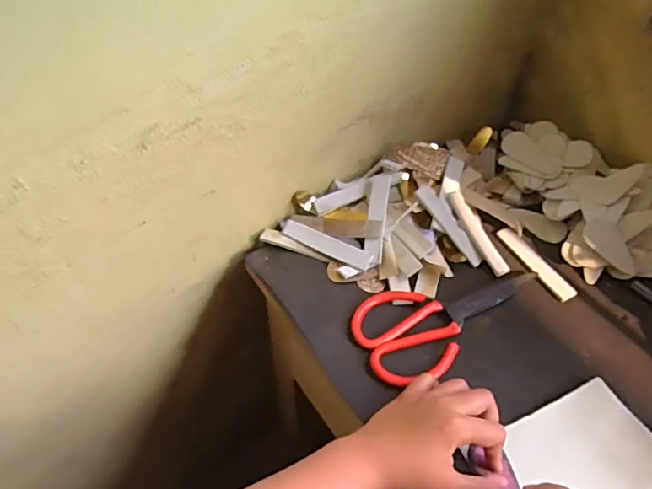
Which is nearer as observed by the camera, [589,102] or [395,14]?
[395,14]

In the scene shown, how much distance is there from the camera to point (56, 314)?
19.31 inches

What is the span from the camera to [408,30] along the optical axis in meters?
0.53

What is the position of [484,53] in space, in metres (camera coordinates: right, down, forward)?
(0.192, -0.232, 0.624)

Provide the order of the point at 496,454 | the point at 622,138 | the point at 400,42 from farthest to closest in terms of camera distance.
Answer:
1. the point at 622,138
2. the point at 400,42
3. the point at 496,454

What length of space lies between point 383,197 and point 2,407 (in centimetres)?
46.5

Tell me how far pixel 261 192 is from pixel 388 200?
142mm

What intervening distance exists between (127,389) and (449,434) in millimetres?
419

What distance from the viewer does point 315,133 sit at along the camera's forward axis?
1.771 ft

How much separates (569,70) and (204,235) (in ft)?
1.60

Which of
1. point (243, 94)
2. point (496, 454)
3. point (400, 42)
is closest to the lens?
point (496, 454)

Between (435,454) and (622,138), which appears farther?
(622,138)

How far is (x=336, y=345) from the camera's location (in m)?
0.49

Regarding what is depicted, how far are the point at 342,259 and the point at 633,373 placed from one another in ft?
0.98

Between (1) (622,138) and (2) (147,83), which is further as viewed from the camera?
(1) (622,138)

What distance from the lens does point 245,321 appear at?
2.229ft

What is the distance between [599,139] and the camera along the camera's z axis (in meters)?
0.65

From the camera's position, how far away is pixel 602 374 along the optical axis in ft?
1.58

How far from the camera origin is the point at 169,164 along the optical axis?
0.46 m

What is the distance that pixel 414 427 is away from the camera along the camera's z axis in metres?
0.41

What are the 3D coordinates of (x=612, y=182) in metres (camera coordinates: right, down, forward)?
(0.323, -0.070, 0.579)

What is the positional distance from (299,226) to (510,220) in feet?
0.81

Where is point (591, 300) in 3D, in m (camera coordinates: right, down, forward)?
(0.279, 0.059, 0.539)
